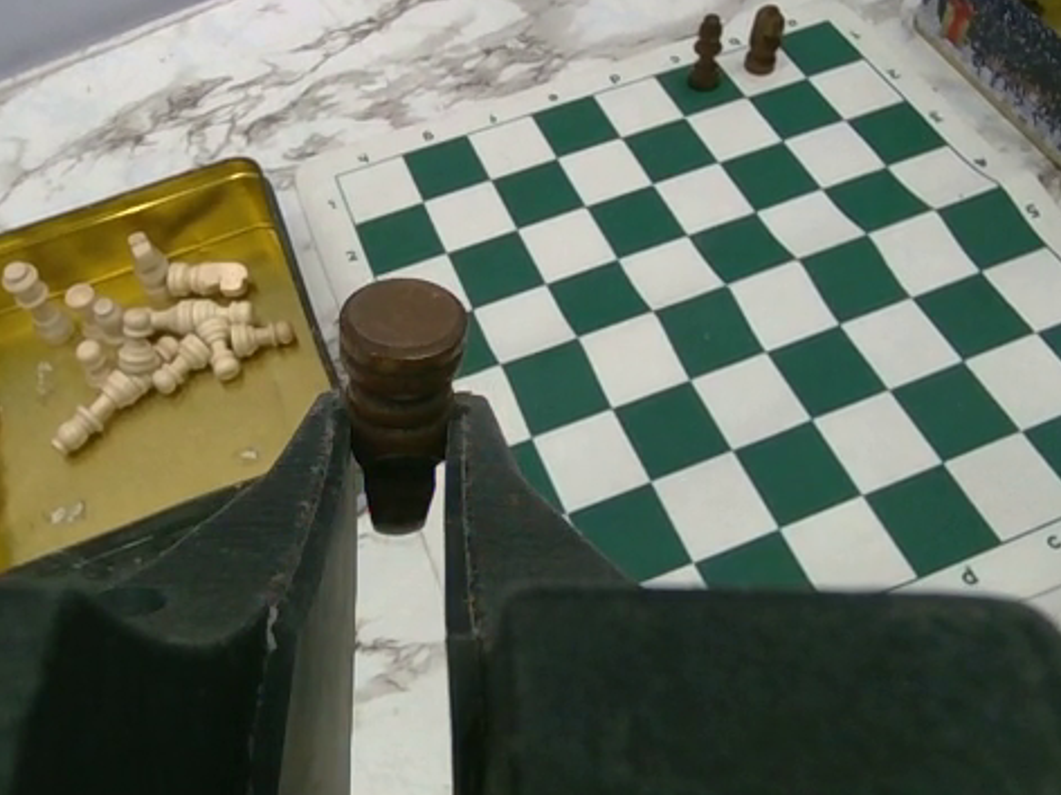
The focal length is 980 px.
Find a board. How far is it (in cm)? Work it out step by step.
Pixel: (805, 346)
Opposite edges: (534, 90), (1045, 589)
Size in pixels = sqrt((1045 - 534)^2 + (589 - 90)^2) = 714 px
Actual size: about 33.7 cm
Distance from the camera = focal length * actual size / size in pixels = 980 * 33.7 / 714 = 46.3 cm
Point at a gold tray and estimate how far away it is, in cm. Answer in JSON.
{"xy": [189, 443], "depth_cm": 42.4}
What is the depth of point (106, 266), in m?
0.483
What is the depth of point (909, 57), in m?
0.535
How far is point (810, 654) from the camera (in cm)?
3.3
